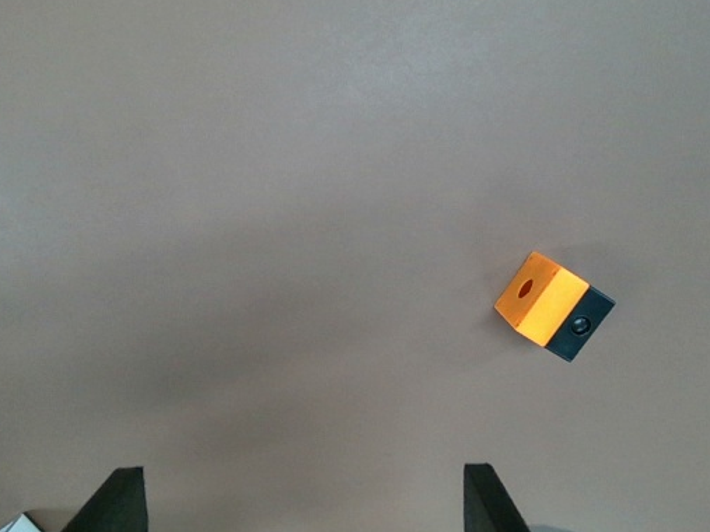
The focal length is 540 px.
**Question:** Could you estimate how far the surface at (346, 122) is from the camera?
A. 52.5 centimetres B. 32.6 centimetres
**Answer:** A

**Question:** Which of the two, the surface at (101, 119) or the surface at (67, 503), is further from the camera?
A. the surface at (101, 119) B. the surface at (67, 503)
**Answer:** B

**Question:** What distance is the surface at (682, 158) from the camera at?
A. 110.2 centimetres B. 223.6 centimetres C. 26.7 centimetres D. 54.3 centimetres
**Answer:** D

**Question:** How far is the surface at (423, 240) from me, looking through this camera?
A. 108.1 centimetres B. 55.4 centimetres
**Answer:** B

